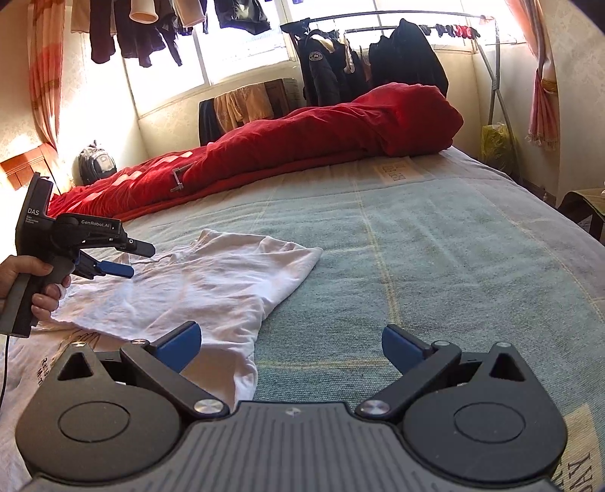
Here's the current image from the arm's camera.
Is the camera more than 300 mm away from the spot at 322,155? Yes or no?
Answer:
Yes.
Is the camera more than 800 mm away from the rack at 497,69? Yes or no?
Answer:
Yes.
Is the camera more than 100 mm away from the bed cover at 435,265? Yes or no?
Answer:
Yes.
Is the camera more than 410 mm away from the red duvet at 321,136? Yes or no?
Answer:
Yes.
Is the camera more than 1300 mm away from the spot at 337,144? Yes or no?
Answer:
No.
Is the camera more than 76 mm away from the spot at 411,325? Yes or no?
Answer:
Yes.
